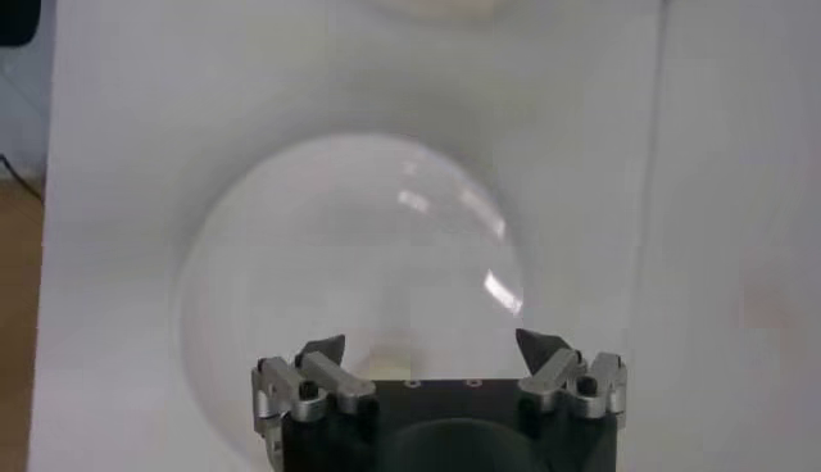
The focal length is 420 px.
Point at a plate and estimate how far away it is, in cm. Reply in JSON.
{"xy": [348, 245], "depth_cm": 38.9}
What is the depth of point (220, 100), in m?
0.35
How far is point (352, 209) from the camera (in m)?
0.39
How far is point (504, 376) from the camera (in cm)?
43.6
